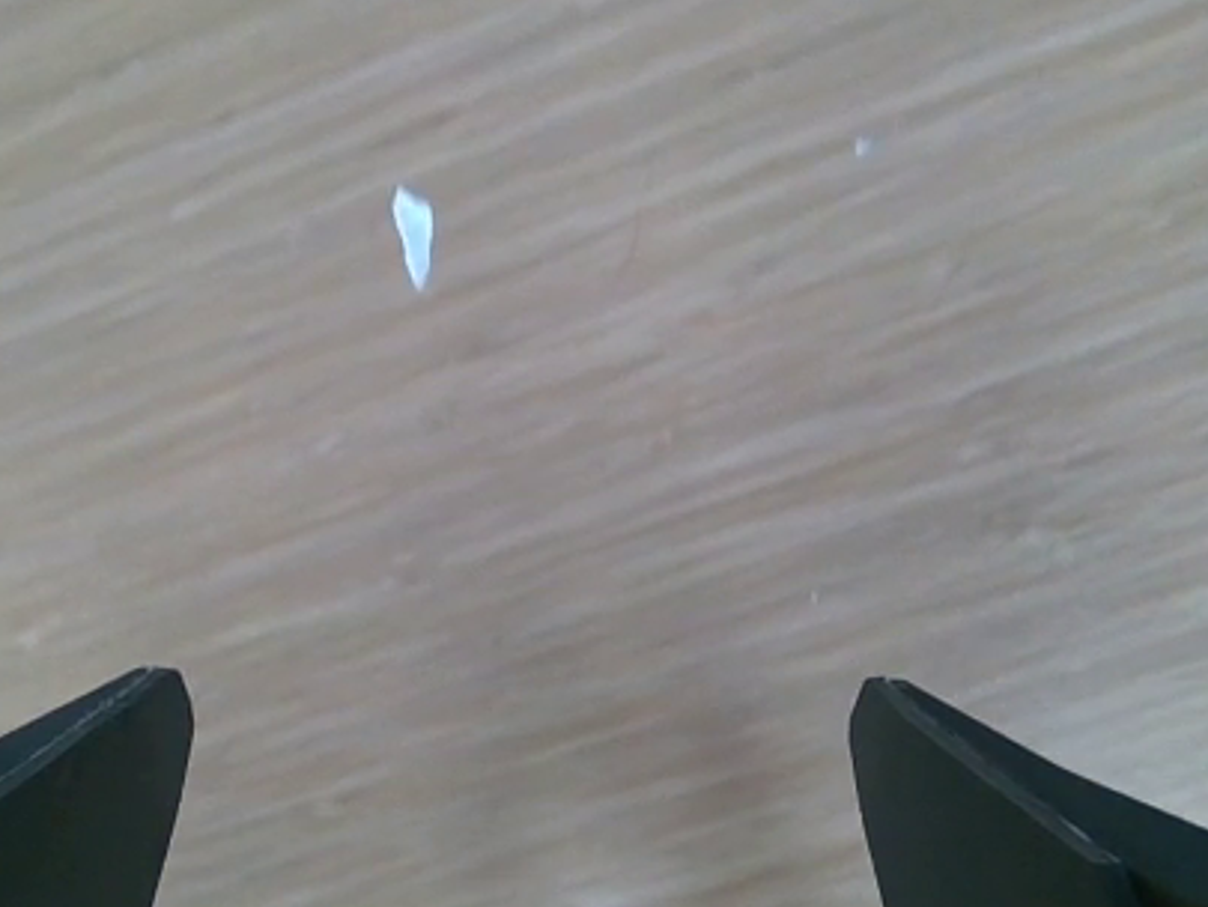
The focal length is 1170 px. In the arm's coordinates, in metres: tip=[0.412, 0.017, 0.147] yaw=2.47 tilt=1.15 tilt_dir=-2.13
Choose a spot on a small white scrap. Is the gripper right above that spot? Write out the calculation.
Small white scrap: at (413, 213)
Spot straight below the gripper: (659, 778)
Error right in the picture ≈ -0.061 m
Error up in the picture ≈ 0.149 m
Picture right, in the arm's axes = (cos(yaw), sin(yaw)) = (cos(2.47), sin(2.47)) = (-0.783, 0.622)
Picture up, in the arm's axes = (-sin(yaw), cos(yaw)) = (-0.622, -0.783)
Move = error right × picture right + error up × picture up = -0.061 × (-0.783, 0.622) + 0.149 × (-0.622, -0.783) = (-0.045, -0.155) m
New position = tip + move = (0.412, 0.017) + (-0.045, -0.155) = (0.367, -0.138) m
Distance to move = √((-0.045)² + (-0.155)²) = 0.161 m
Lined up (within 0.02 m)? 0.161 ≥ 0.02, so no
